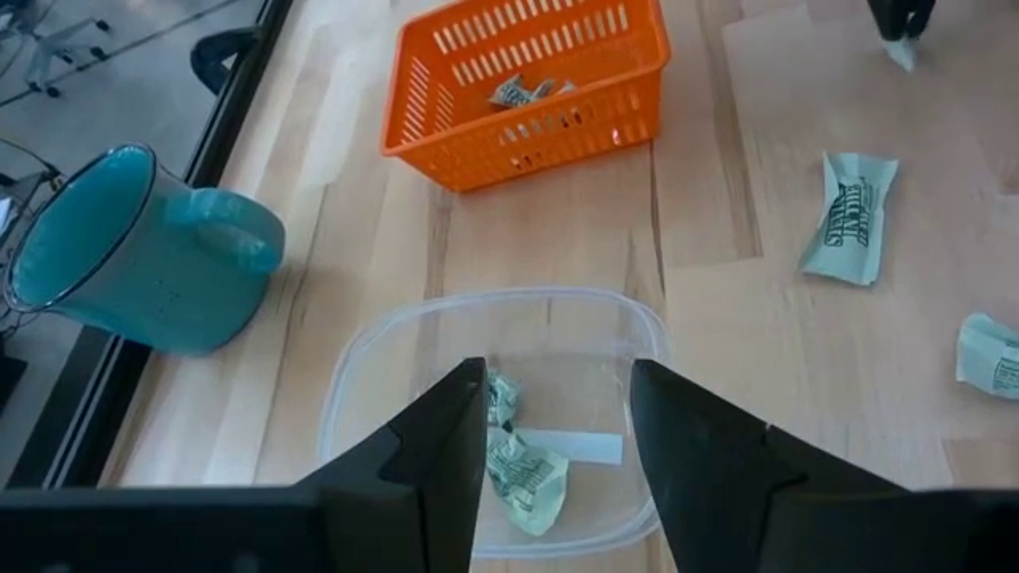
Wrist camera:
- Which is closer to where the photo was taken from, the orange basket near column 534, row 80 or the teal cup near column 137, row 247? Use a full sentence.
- Weighing the orange basket near column 534, row 80 against the teal cup near column 137, row 247 for camera distance, the nearer is the teal cup.
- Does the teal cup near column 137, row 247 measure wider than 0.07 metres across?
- yes
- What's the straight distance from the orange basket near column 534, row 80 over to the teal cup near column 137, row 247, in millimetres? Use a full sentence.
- The real-world distance between the orange basket near column 534, row 80 and the teal cup near column 137, row 247 is approximately 249 millimetres.
